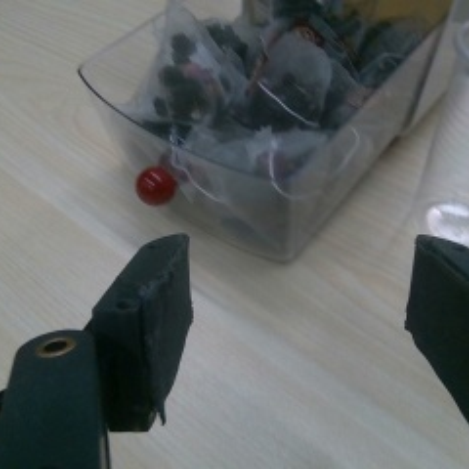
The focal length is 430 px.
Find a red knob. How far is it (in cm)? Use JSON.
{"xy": [153, 186], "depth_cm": 18.1}
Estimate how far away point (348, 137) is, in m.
0.17
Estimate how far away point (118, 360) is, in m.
0.07
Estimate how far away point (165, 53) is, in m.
0.21
